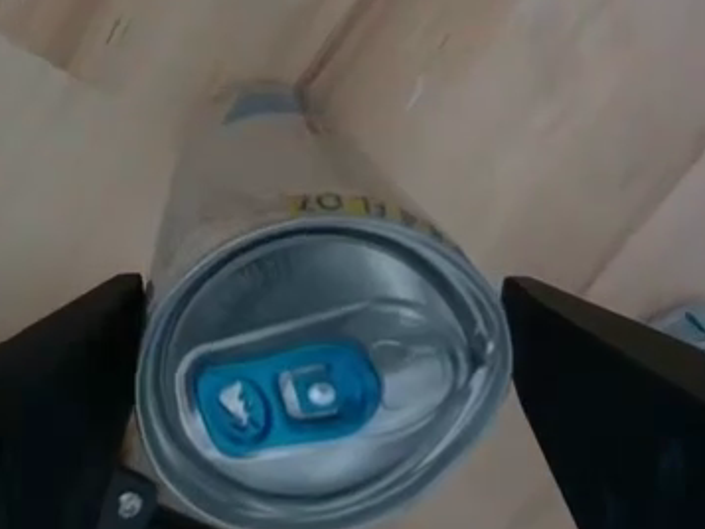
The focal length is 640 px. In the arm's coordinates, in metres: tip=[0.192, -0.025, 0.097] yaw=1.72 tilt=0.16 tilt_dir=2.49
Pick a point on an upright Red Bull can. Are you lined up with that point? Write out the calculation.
Upright Red Bull can: at (314, 399)
Going straight down, the gripper lands at: (338, 309)
Error right in the image ~ -0.009 m
Error up in the image ~ -0.001 m
Image right, in the arm's axes = (cos(yaw), sin(yaw)) = (cos(1.72), sin(1.72)) = (-0.149, 0.989)
Image up, in the arm's axes = (-sin(yaw), cos(yaw)) = (-0.989, -0.149)
Move = error right * image right + error up * image up = -0.009 * (-0.149, 0.989) + (-0.001) * (-0.989, -0.149) = (0.002, -0.009) m
Target = tip + move = (0.192, -0.025) + (0.002, -0.009) = (0.194, -0.034) m
Distance to move = sqrt(0.002**2 + (-0.009)**2) = 0.009 m
Lined up (within 0.02 m)? 0.009 < 0.02, so yes
